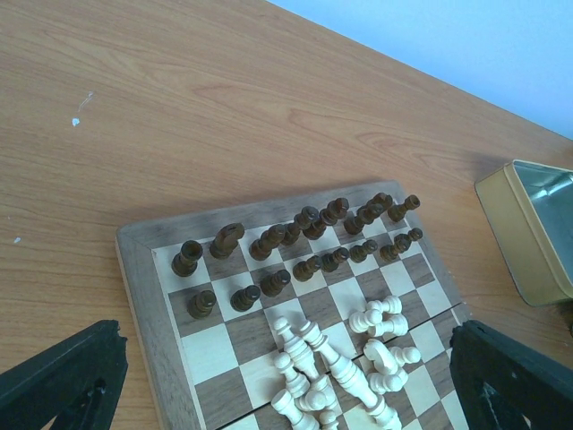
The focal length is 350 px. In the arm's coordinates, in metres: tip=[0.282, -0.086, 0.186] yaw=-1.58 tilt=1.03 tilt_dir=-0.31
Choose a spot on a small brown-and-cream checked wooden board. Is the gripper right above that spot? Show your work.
Small brown-and-cream checked wooden board: at (216, 380)
Spot straight below the gripper: (182, 384)
Gap right in the image ≈ 0.021 m
Gap up in the image ≈ 0.003 m
Image right, in the arm's axes = (cos(yaw), sin(yaw)) = (cos(-1.58), sin(-1.58)) = (-0.009, -1.000)
Image up, in the arm's axes = (-sin(yaw), cos(yaw)) = (1.000, -0.009)
Move = gap right * image right + gap up * image up = 0.021 * (-0.009, -1.000) + 0.003 * (1.000, -0.009) = (0.003, -0.021) m
Target = tip + move = (0.282, -0.086) + (0.003, -0.021) = (0.285, -0.107) m
Distance to move = sqrt(0.003^2 + (-0.021)^2) = 0.021 m
Lined up (within 0.02 m)? 0.021 >= 0.02, so no
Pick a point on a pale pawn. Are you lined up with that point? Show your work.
Pale pawn: at (361, 322)
Spot straight below the gripper: (182, 384)
Gap right in the image ≈ 0.128 m
Gap up in the image ≈ 0.048 m
Image right, in the arm's axes = (cos(yaw), sin(yaw)) = (cos(-1.58), sin(-1.58)) = (-0.009, -1.000)
Image up, in the arm's axes = (-sin(yaw), cos(yaw)) = (1.000, -0.009)
Move = gap right * image right + gap up * image up = 0.128 * (-0.009, -1.000) + 0.048 * (1.000, -0.009) = (0.047, -0.128) m
Target = tip + move = (0.282, -0.086) + (0.047, -0.128) = (0.329, -0.214) m
Distance to move = sqrt(0.047^2 + (-0.128)^2) = 0.136 m
Lined up (within 0.02 m)? 0.136 >= 0.02, so no
